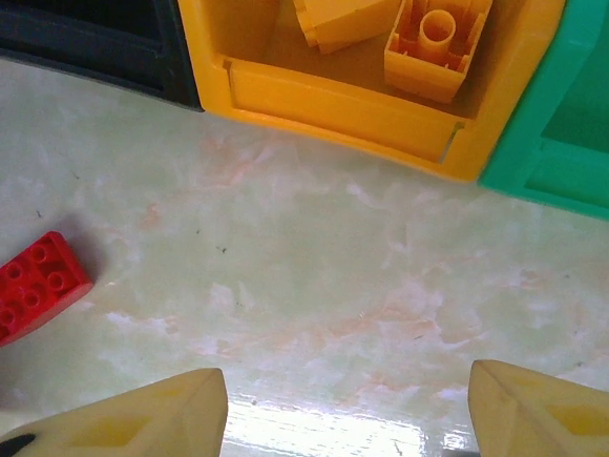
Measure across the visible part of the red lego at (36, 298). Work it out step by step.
Physical size ≈ 3.4 cm
Opposite edges: (10, 262), (51, 318)
Size in pixels = √((51 − 10)² + (318 − 262)²) = 69 px
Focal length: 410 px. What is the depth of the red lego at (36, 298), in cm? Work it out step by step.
Distance from the camera = focal length × physical size / size in pixels = 410 × 3.4 / 69 = 20.2 cm
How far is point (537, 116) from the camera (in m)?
0.13
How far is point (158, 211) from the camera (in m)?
0.21
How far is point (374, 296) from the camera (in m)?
0.20
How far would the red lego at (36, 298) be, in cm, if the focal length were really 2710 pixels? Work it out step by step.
Distance from the camera = focal length × physical size / size in pixels = 2710 × 3.4 / 69 = 133.5 cm
